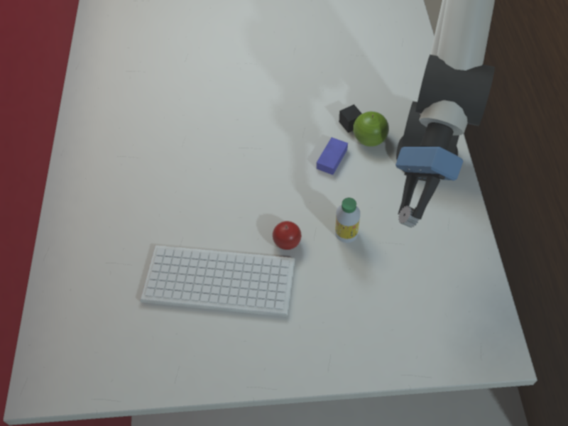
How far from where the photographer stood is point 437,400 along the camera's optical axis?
6.766ft

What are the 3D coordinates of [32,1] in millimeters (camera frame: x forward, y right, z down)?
(1451, -585, -491)

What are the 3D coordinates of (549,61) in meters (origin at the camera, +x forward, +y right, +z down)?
(1.664, 0.706, -0.404)

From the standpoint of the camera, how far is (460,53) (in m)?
1.067

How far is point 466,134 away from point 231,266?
145.6cm

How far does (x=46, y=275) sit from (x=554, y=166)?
1.305 metres

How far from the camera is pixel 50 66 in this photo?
60.73 inches

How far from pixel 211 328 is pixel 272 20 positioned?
3.031 ft

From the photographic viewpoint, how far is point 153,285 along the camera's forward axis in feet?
4.190

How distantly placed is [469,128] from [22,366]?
5.885ft

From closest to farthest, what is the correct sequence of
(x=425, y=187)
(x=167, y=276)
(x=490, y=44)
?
(x=425, y=187), (x=167, y=276), (x=490, y=44)

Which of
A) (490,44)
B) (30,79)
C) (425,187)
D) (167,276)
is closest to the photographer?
(425,187)

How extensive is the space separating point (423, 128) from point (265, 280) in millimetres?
463

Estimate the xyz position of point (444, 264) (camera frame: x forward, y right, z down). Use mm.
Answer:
(1300, 335, 107)

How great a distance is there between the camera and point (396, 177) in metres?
1.429

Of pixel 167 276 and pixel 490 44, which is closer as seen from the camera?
pixel 167 276

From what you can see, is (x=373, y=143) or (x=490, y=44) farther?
(x=490, y=44)

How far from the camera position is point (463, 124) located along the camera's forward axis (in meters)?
1.085

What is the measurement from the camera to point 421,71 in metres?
1.615

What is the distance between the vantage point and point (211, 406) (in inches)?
45.76

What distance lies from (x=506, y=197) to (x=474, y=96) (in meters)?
1.078

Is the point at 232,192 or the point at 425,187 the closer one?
the point at 425,187

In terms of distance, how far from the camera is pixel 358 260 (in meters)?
1.312
